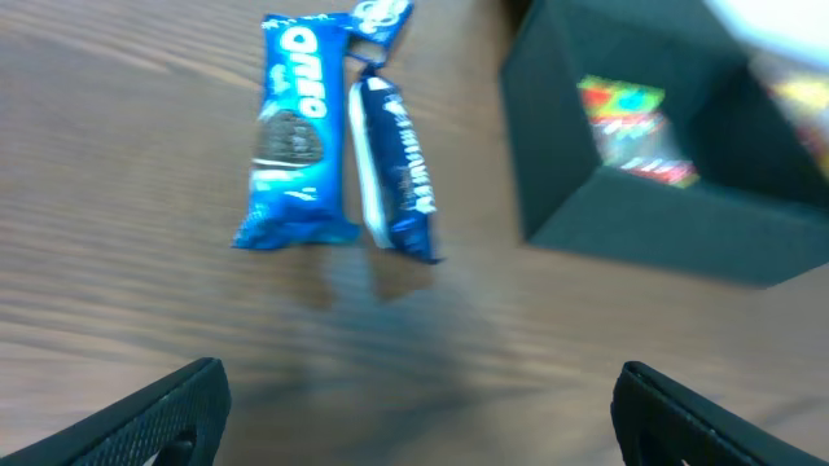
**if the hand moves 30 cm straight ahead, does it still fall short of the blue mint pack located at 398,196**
no

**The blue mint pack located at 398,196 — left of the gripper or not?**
yes

